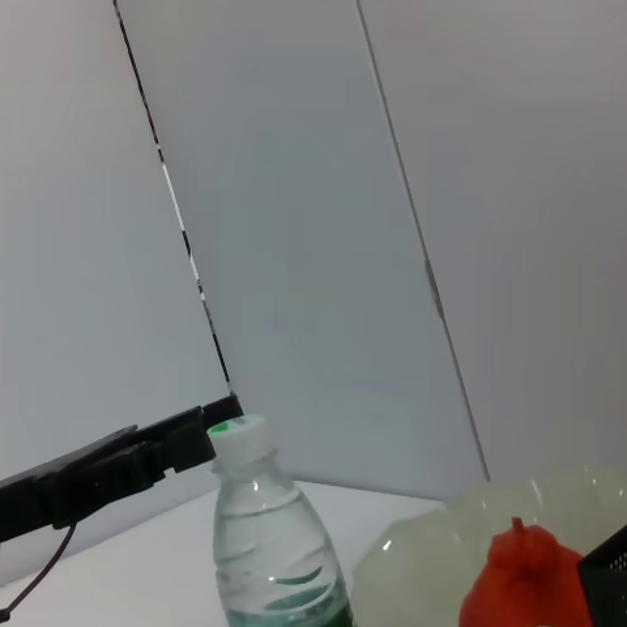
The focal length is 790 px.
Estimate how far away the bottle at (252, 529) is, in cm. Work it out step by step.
Actual size: about 5.4 cm
Edge pixels: (213, 537), (318, 516)
Apparent size = sqrt((318 - 213)^2 + (537 - 516)^2) = 107 px
Distance from the camera = focal length * actual size / apparent size = 790 * 5.4 / 107 = 39.9 cm
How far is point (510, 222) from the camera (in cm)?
57.0
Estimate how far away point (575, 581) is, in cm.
40.6
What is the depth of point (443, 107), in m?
0.592
